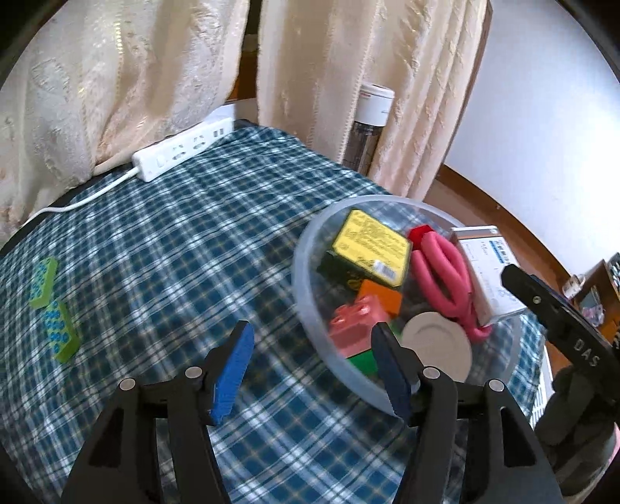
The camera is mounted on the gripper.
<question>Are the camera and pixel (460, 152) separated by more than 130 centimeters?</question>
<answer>yes</answer>
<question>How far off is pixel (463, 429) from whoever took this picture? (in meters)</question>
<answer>roughly 0.128 meters</answer>
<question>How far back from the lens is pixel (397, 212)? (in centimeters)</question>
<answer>roughly 28.1 centimeters</answer>
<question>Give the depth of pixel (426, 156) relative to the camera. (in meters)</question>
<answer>roughly 1.121 meters</answer>
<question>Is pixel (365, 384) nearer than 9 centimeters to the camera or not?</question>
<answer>no</answer>
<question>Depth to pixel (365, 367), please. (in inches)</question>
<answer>roughly 5.1 inches</answer>
